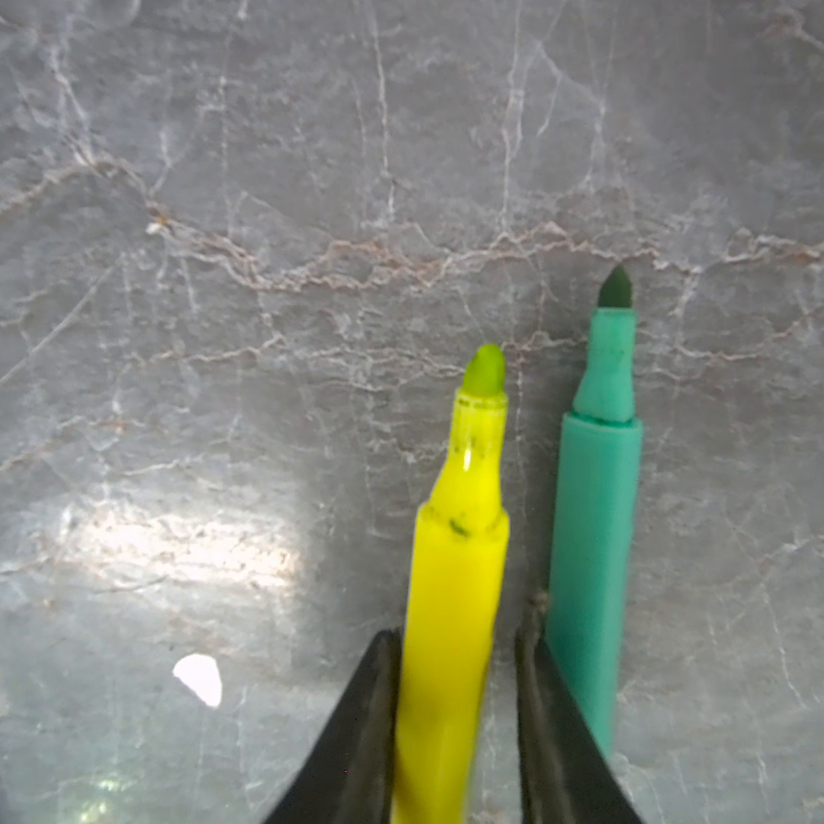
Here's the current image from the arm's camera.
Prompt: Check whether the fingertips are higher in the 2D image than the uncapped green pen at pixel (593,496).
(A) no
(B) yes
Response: A

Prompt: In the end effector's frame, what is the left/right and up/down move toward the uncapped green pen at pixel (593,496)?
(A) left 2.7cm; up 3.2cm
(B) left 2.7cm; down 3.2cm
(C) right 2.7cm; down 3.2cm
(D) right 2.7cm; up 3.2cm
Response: D

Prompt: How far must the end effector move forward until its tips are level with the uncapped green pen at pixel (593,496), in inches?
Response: 0.3in

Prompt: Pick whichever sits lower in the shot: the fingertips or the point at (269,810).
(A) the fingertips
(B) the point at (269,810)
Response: B

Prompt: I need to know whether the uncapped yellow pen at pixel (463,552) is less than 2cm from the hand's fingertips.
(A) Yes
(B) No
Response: B

